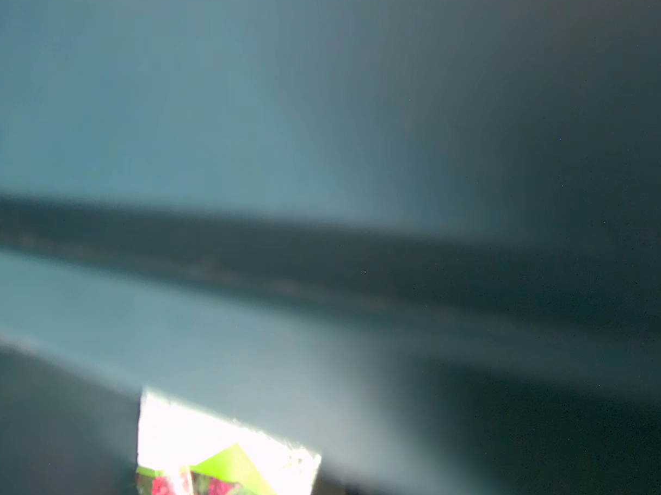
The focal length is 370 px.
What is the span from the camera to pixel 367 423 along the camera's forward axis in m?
0.052

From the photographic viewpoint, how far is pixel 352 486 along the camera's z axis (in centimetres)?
7.5

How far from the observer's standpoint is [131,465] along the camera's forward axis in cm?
13.0

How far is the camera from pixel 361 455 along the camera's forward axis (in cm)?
5.2

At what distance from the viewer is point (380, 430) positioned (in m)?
0.052

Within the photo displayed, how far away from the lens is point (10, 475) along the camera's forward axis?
101 mm
